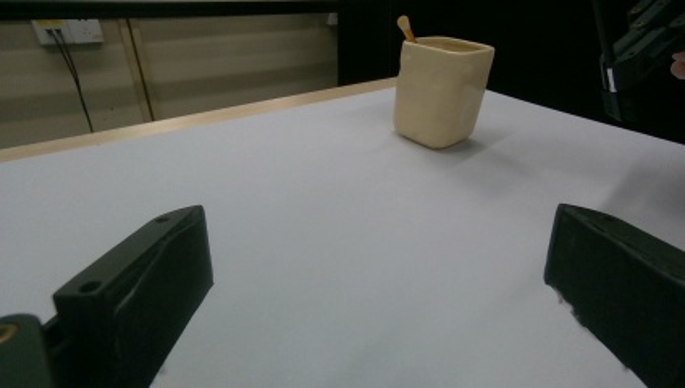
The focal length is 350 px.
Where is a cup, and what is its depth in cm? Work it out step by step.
Pixel: (441, 86)
Opposite edges: (396, 84), (480, 100)
Size in the image = √((480 - 396)² + (100 - 84)²) = 86 px
Physical size ≈ 9.7 cm
Distance = focal length × physical size / size in the image = 350 × 9.7 / 86 = 39.5 cm
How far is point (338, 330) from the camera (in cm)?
19.8
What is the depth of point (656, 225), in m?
0.304
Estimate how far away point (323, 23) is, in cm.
170.6
